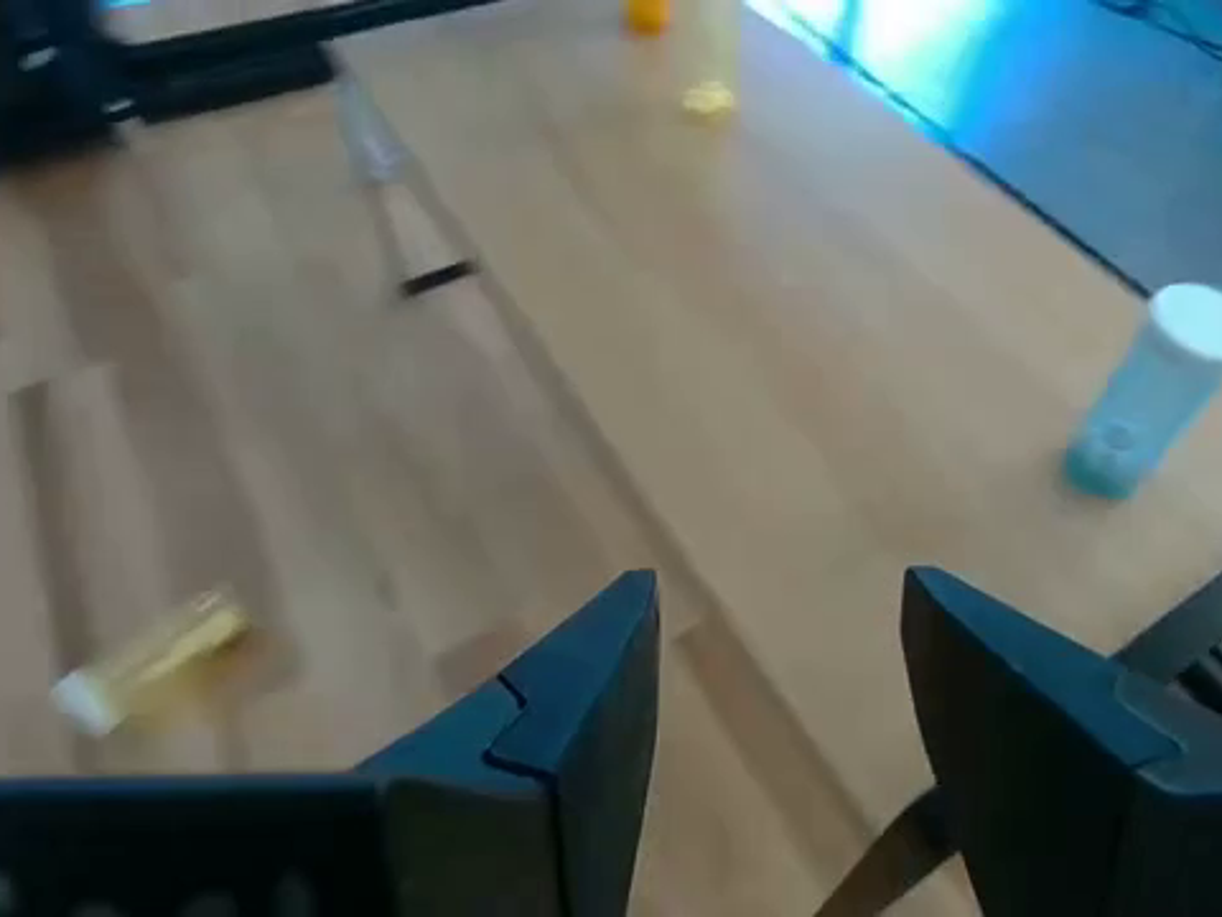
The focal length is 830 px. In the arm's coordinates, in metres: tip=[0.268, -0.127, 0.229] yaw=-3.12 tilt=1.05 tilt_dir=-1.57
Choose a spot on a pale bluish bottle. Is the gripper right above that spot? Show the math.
Pale bluish bottle: pixel (1146, 393)
Going straight down, the gripper lands: below the picture
Gap right in the picture ≈ 0.100 m
Gap up in the picture ≈ 0.091 m
Picture right, in the arm's axes = (cos(yaw), sin(yaw)) = (cos(-3.12), sin(-3.12)) = (-1.000, -0.022)
Picture up, in the arm's axes = (-sin(yaw), cos(yaw)) = (0.022, -1.000)
Move = gap right × picture right + gap up × picture up = 0.100 × (-1.000, -0.022) + 0.091 × (0.022, -1.000) = (-0.098, -0.093) m
Target = tip + move = (0.268, -0.127) + (-0.098, -0.093) = (0.170, -0.220) m
Length of the move = √((-0.098)² + (-0.093)²) = 0.135 m
Lined up (within 0.02 m)? 0.135 ≥ 0.02, so no
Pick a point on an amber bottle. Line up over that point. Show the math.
Amber bottle: pixel (154, 661)
Going straight down, the gripper lands: below the picture
Gap right in the picture ≈ -0.235 m
Gap up in the picture ≈ 0.094 m
Picture right, in the arm's axes = (cos(yaw), sin(yaw)) = (cos(-3.12), sin(-3.12)) = (-1.000, -0.022)
Picture up, in the arm's axes = (-sin(yaw), cos(yaw)) = (0.022, -1.000)
Move = gap right × picture right + gap up × picture up = -0.235 × (-1.000, -0.022) + 0.094 × (0.022, -1.000) = (0.237, -0.089) m
Target = tip + move = (0.268, -0.127) + (0.237, -0.089) = (0.505, -0.216) m
Length of the move = √(0.237² + (-0.089)²) = 0.253 m
Lined up before the move (within 0.02 m)? 0.253 ≥ 0.02, so no
